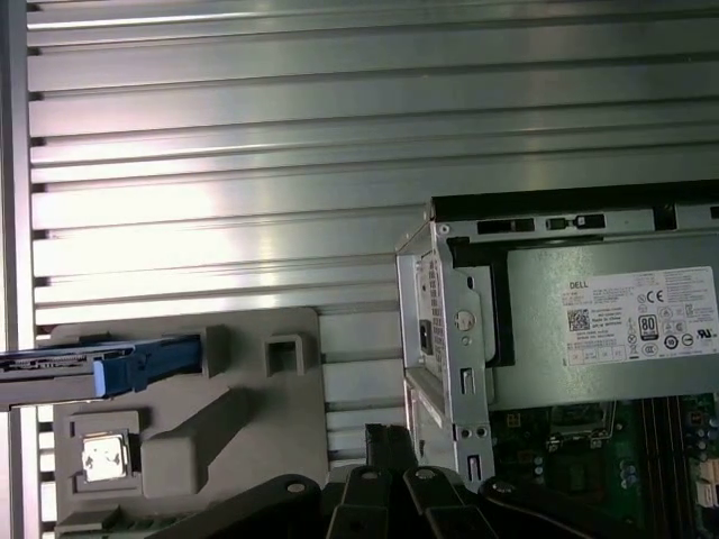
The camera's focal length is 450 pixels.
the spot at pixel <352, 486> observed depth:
0.10 m
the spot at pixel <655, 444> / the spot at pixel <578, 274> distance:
0.23 m
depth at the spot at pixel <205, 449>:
0.24 m
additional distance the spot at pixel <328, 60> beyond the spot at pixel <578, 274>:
0.17 m
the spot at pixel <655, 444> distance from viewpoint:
0.35 m
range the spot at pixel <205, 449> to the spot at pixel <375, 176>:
0.24 m
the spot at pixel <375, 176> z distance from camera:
0.37 m
